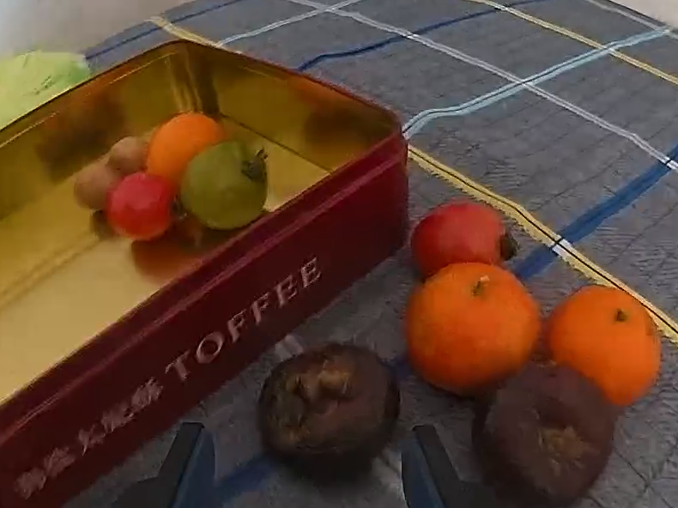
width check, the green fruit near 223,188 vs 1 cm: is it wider yes
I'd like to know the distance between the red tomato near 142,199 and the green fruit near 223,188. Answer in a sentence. I'd say 4 cm.
